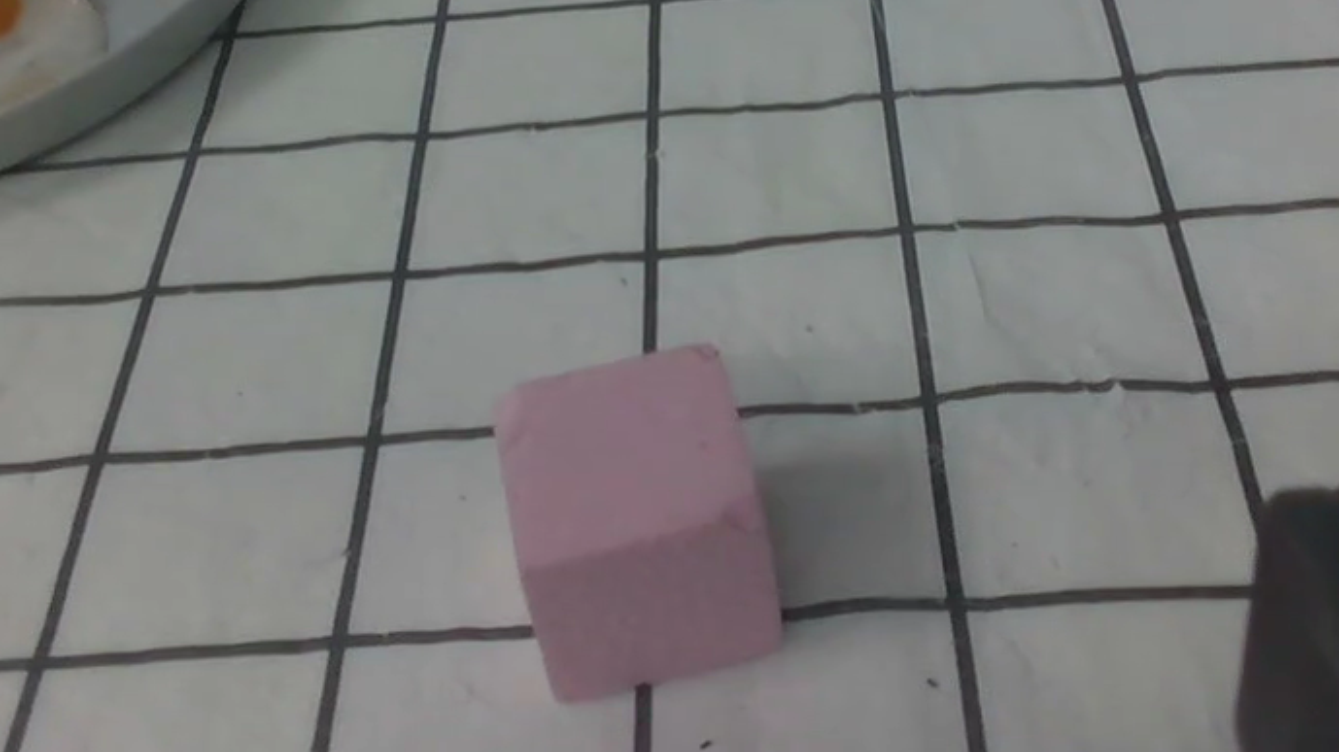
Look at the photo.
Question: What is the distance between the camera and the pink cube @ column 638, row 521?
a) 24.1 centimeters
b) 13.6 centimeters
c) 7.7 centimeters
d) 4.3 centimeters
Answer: a

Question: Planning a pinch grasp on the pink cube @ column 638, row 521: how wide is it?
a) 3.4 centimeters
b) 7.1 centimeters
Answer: a

